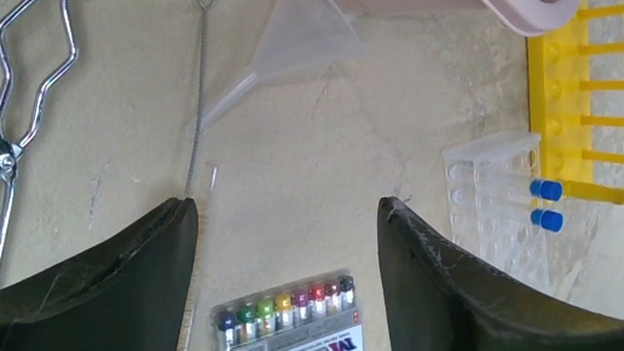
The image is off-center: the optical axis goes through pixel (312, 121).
- In mm, how far is the translucent funnel from the fingertips along x, y and z, given camera axes x right, y down, z forward? Positive values mean it lies in that axis's positive direction from the fingertips.
= (6, -76, 174)
